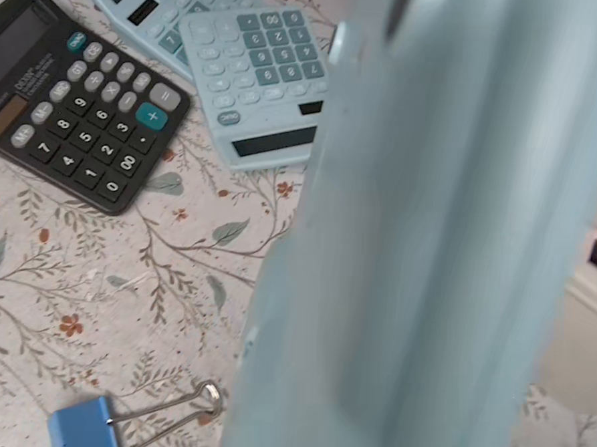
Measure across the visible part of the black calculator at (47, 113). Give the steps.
Real span ≈ 11.4 cm
Opposite edges: (14, 161), (101, 38)
Span in pixels = √((101 − 14)² + (161 − 38)²) = 151 px
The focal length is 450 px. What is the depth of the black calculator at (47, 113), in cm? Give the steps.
Depth = focal length × real span ÷ span in pixels = 450 × 11.4 ÷ 151 = 34.0 cm
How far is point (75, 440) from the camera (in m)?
0.25
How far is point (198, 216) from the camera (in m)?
0.34
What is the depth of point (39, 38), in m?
0.33
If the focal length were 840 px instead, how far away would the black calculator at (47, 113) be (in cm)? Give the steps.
Depth = focal length × real span ÷ span in pixels = 840 × 11.4 ÷ 151 = 63.4 cm
